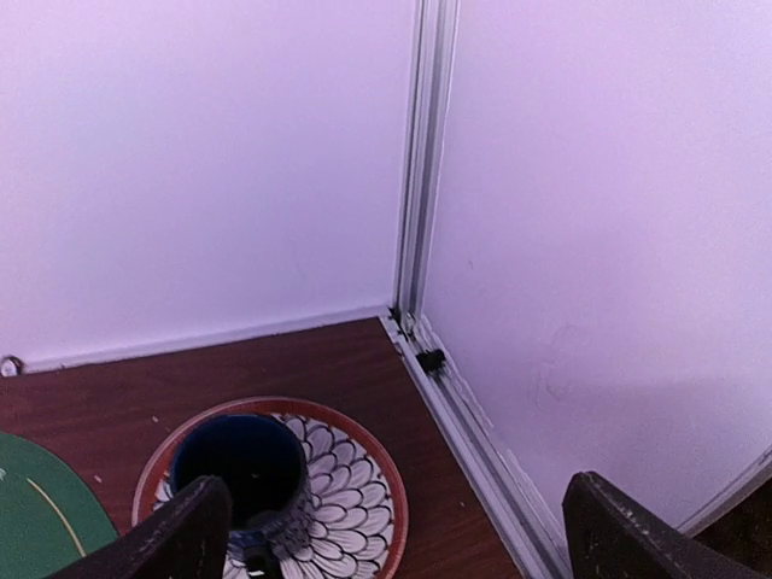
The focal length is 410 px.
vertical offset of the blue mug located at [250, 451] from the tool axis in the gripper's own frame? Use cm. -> It's 13 centimeters down in the gripper's frame.
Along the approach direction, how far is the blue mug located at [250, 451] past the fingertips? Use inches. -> 5 inches along the approach axis.
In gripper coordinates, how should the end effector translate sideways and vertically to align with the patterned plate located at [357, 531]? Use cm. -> Move 3 centimeters left and 19 centimeters down.
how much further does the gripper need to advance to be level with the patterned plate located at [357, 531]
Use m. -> 0.11 meters more.
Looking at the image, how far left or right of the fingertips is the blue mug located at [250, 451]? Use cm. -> Just about 10 centimeters left.
